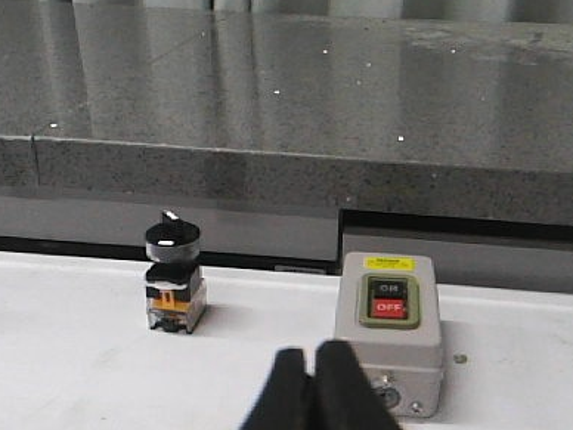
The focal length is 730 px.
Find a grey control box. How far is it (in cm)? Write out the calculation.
Location: (389, 303)
Endpoints: (335, 335), (440, 335)
Size in the image = 440 − 335 = 105 px
Physical size ≈ 5.5 cm
Depth = focal length × physical size / size in the image = 730 × 5.5 / 105 = 38.2 cm
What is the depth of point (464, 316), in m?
0.489
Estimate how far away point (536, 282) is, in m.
0.523
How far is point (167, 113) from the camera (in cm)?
58.5
